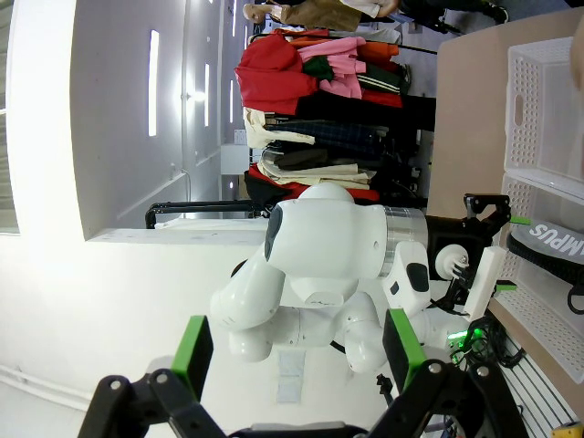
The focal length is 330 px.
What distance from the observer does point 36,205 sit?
1678mm

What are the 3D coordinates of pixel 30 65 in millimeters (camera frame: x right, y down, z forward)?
(-1655, -1002, 1393)

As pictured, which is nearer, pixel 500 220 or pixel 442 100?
pixel 500 220

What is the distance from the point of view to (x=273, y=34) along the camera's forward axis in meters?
1.690

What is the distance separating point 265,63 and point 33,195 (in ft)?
5.533

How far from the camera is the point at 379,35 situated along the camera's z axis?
3160 mm

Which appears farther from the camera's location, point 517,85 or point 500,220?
point 517,85

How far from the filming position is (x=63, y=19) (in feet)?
4.436

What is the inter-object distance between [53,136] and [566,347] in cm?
235.0

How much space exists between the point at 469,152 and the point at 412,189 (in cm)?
245.2

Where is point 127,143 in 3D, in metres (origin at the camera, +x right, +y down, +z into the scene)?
(-1.416, -0.690, 2.472)

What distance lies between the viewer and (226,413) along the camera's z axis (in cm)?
190.8

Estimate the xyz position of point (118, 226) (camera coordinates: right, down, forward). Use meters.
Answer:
(-1.387, 0.006, 2.328)

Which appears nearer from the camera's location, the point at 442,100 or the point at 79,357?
the point at 442,100

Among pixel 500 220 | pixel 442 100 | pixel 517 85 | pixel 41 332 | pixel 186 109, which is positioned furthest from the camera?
pixel 186 109

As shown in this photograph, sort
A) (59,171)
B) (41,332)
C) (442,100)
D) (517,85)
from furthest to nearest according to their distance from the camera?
(41,332) → (59,171) → (442,100) → (517,85)

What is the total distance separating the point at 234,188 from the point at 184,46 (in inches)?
114.96

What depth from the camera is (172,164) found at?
369.6 cm

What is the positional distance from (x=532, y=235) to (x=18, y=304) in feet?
9.587

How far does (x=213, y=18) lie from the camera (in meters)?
5.106

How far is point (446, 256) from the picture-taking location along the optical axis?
0.321m

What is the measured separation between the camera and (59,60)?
56.71 inches

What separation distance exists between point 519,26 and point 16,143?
2475 mm
